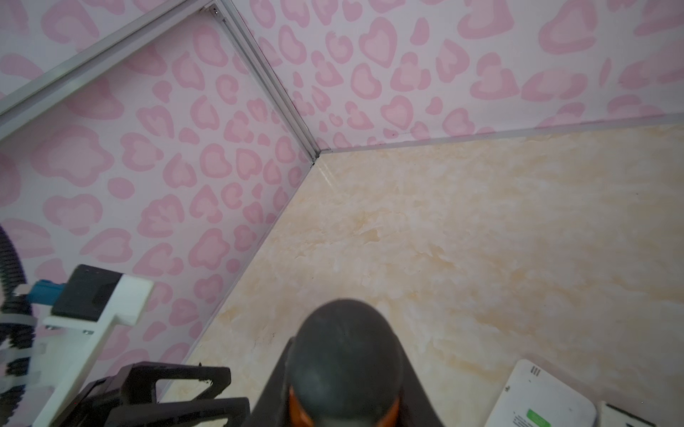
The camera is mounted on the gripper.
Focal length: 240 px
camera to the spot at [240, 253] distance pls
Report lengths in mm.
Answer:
602 mm
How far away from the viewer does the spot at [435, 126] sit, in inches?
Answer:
19.7 in
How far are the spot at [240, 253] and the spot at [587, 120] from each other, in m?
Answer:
0.715 m
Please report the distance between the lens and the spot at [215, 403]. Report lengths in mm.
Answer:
162 mm
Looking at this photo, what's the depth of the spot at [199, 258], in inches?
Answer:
20.9 in
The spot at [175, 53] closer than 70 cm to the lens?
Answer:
Yep
